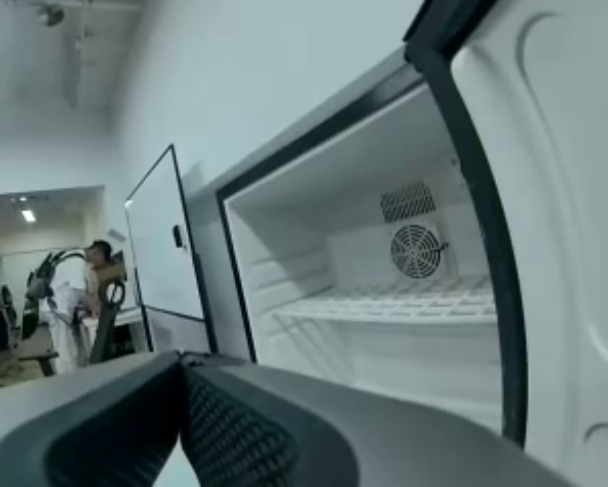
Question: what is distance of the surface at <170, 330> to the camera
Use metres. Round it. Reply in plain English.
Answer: Maybe 2.5 m.

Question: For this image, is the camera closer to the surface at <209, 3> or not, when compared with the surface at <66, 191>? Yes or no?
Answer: Yes

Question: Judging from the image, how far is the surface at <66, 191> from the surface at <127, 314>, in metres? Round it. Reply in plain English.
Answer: ~1.6 m

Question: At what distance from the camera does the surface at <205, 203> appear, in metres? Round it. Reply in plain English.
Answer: It's roughly 1.8 m from the lens.

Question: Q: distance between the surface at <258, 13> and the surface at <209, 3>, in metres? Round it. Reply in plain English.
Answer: About 0.4 m, straight-line.

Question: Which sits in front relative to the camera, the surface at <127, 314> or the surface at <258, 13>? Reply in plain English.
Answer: The surface at <258, 13> is nearer.

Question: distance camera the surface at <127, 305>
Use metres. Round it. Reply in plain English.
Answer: Close to 2.5 m.

